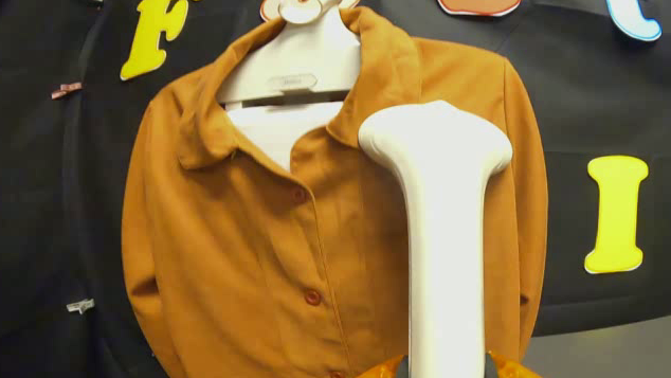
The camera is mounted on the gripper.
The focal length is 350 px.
Input: Need depth of the surface at (241, 331) from the camera. Reply in plain English.
Output: Roughly 11.8 inches.
Input: Check whether the surface at (570, 150) lies at a greater depth than the orange-brown shirt at (261, 256).
Output: yes
Input: What distance separates the surface at (301, 105) from the camera? Reply in plain English.
Output: Depth: 11.8 inches.
Input: Of the two, the surface at (508, 286) and the surface at (209, 329), which is closest to the camera? Reply in plain English.
Output: The surface at (508, 286).
Input: Range to the surface at (193, 127)? Reply in plain English.
Output: 11.8 inches from the camera.
Input: Taking depth into account, what's the distance between the surface at (162, 283) and the orange-brown shirt at (261, 256)? Reply in plain English.
Output: I get 5.1 inches.
Input: The surface at (162, 283) — depth? Reply in plain English.
Output: Around 12.5 inches.
